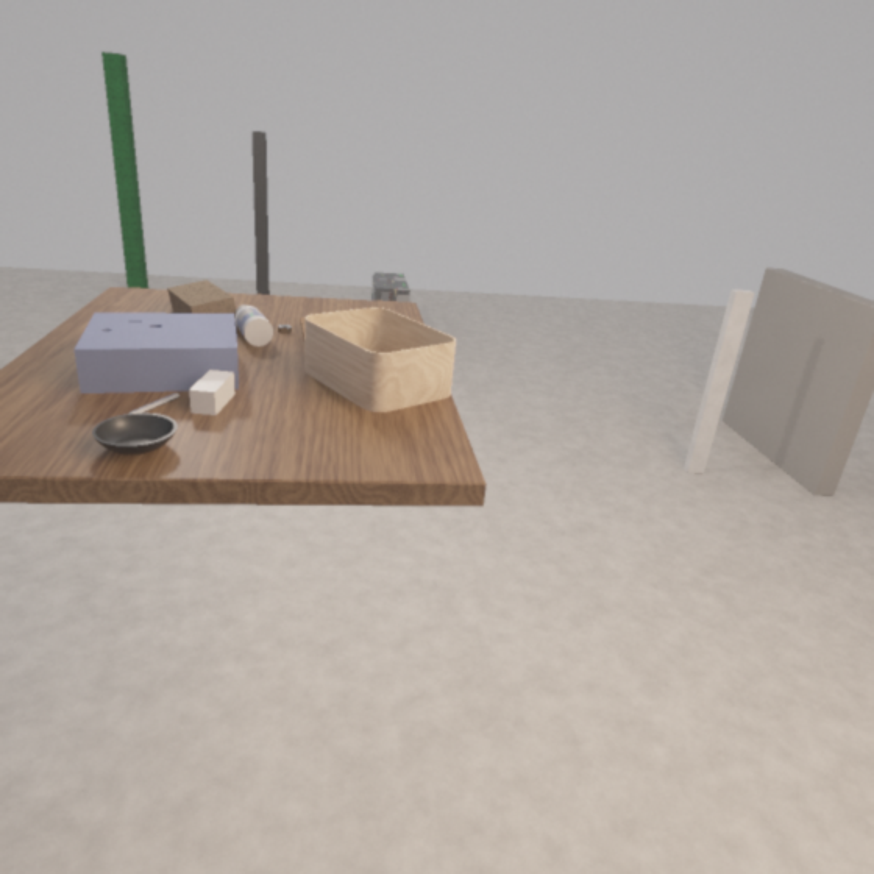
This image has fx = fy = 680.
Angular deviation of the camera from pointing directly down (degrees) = 65
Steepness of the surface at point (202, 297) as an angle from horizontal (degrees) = 8
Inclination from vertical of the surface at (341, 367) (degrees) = 0
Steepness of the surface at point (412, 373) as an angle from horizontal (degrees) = 90
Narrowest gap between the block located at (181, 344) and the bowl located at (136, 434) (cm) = 11.7
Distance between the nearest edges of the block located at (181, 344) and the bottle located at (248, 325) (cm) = 2.1
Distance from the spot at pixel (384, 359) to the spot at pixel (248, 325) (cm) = 30.7
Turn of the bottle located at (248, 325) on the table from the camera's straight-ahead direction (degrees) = 28
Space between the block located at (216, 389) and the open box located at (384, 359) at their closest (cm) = 11.9
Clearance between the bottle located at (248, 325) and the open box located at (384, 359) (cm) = 11.1
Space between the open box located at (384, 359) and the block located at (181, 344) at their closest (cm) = 9.2
